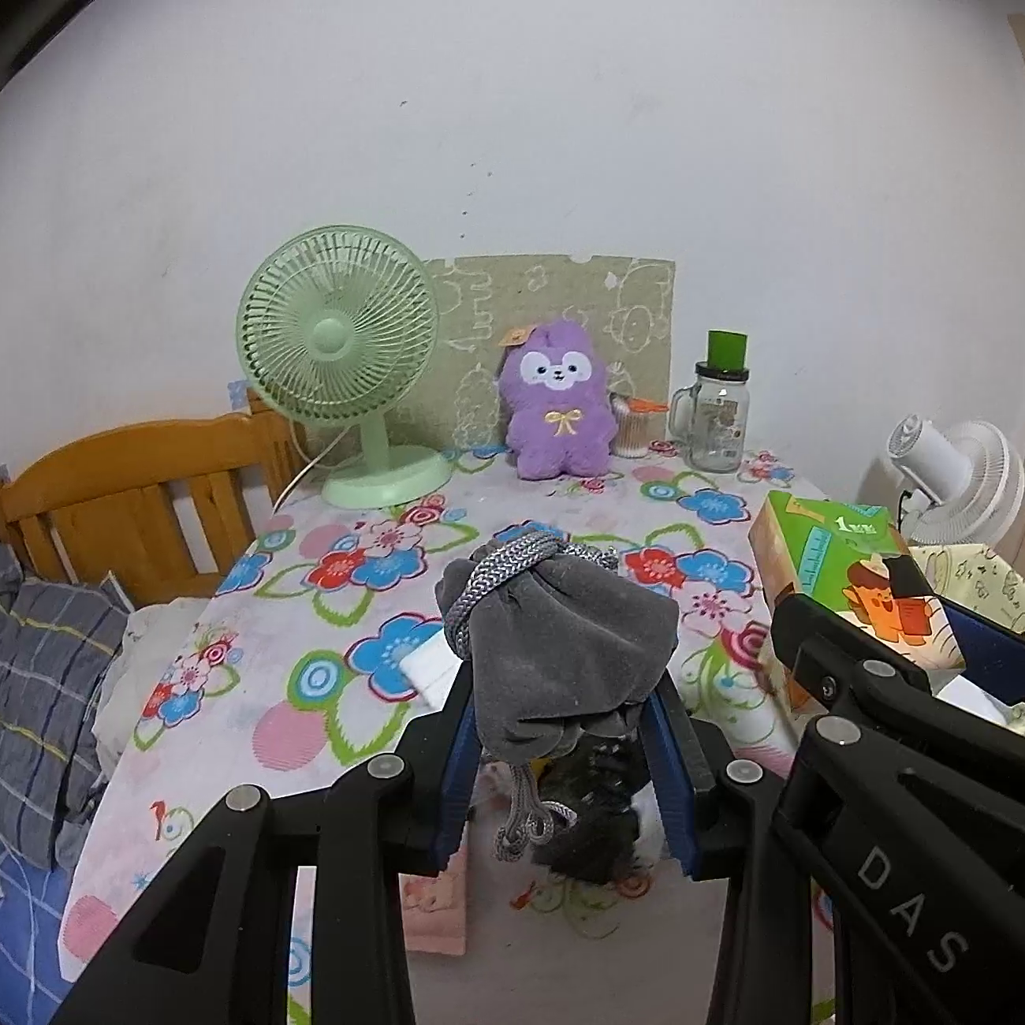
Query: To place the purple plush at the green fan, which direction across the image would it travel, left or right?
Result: left
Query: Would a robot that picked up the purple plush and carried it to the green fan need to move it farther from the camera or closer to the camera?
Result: closer
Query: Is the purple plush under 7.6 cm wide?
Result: nope
